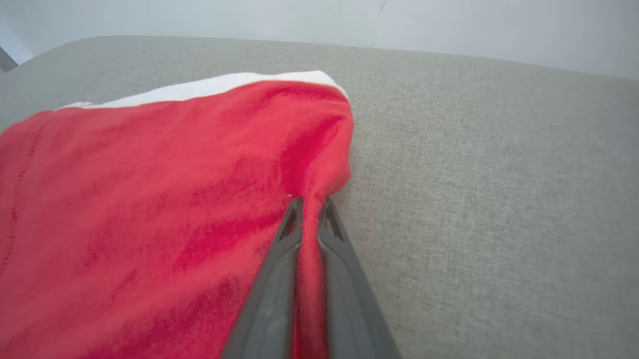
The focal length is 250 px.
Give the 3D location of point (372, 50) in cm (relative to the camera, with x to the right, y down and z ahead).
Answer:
(5.4, -15.7, 25.7)

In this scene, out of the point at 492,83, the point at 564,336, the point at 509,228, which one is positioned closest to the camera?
the point at 564,336

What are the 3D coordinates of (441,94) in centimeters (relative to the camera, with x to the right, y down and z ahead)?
(9.4, -8.1, 19.0)

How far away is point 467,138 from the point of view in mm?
157

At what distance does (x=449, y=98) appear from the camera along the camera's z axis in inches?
7.30

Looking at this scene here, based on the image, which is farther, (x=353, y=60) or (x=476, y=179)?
(x=353, y=60)

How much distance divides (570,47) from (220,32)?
1.923 feet

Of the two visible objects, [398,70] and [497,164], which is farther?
[398,70]

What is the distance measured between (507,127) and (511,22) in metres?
0.296

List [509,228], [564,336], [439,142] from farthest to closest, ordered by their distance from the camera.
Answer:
[439,142] → [509,228] → [564,336]

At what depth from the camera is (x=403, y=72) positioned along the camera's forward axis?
0.218 m

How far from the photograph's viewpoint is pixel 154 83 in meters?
0.255

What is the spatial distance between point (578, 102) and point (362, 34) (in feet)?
1.090

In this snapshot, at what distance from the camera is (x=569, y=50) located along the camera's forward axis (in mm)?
326

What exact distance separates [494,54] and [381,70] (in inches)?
10.62

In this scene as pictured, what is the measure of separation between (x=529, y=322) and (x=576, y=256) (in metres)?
0.042

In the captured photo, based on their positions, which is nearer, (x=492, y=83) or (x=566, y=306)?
(x=566, y=306)

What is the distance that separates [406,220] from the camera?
128 mm

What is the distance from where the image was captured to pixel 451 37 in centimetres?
36.7

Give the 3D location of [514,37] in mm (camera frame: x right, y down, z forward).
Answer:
(278, -233, 339)

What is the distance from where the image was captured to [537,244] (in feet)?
0.375

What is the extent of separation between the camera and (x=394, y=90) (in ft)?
0.652

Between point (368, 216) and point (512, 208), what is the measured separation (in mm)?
75
